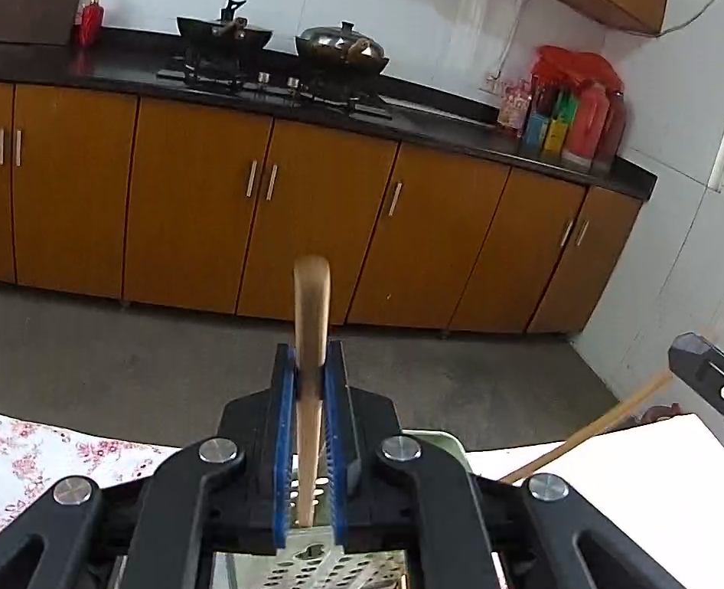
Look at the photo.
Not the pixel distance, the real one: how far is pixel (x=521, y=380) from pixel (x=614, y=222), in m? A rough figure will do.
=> 0.7
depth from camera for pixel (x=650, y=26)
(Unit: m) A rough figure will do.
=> 1.5
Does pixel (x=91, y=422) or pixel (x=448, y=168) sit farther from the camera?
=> pixel (x=448, y=168)
